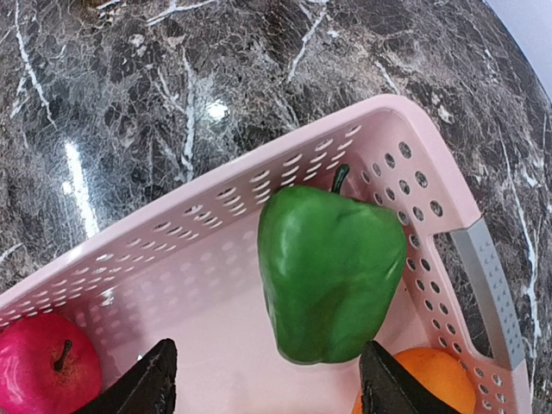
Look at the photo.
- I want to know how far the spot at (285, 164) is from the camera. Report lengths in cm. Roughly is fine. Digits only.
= 12
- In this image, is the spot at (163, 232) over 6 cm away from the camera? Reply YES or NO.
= YES
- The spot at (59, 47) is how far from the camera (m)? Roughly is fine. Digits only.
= 0.20
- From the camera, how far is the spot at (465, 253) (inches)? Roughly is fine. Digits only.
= 4
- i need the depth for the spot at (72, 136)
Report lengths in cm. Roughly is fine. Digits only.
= 19
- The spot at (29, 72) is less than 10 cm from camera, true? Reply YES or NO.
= NO
